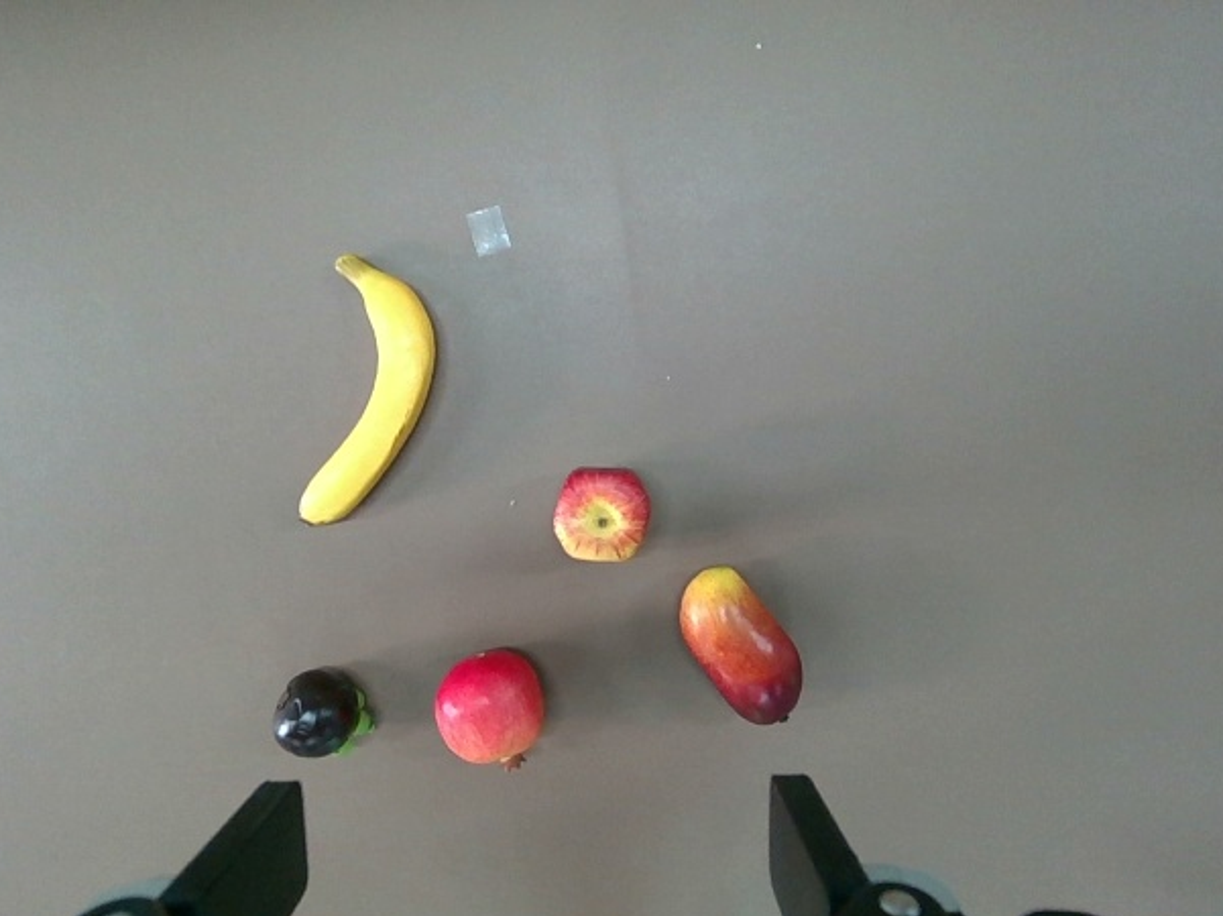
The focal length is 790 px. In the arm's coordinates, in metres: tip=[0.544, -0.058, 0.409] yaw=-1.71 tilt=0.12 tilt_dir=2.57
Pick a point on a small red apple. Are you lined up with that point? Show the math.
Small red apple: pixel (603, 513)
Going straight down, the gripper lands at: (603, 485)
Offset right in the image ≈ 0.001 m
Offset up in the image ≈ -0.018 m
Image right, in the arm's axes = (cos(yaw), sin(yaw)) = (cos(-1.71), sin(-1.71)) = (-0.139, -0.990)
Image up, in the arm's axes = (-sin(yaw), cos(yaw)) = (0.990, -0.139)
Move = offset right × image right + offset up × image up = 0.001 × (-0.139, -0.990) + (-0.018) × (0.990, -0.139) = (-0.018, 0.002) m
Target = tip + move = (0.544, -0.058) + (-0.018, 0.002) = (0.526, -0.056) m
Length of the move = √((-0.018)² + 0.002²) = 0.018 m
Lined up (within 0.02 m)? 0.018 < 0.02, so yes
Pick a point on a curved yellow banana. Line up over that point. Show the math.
Curved yellow banana: pixel (375, 395)
Going straight down, the gripper lands at: (603, 485)
Offset right in the image ≈ -0.155 m
Offset up in the image ≈ 0.059 m
Image right, in the arm's axes = (cos(yaw), sin(yaw)) = (cos(-1.71), sin(-1.71)) = (-0.139, -0.990)
Image up, in the arm's axes = (-sin(yaw), cos(yaw)) = (0.990, -0.139)
Move = offset right × image right + offset up × image up = -0.155 × (-0.139, -0.990) + 0.059 × (0.990, -0.139) = (0.080, 0.145) m
Target = tip + move = (0.544, -0.058) + (0.080, 0.145) = (0.624, 0.087) m
Length of the move = √(0.080² + 0.145²) = 0.166 m
Lined up before the move (within 0.02 m)? 0.166 ≥ 0.02, so no
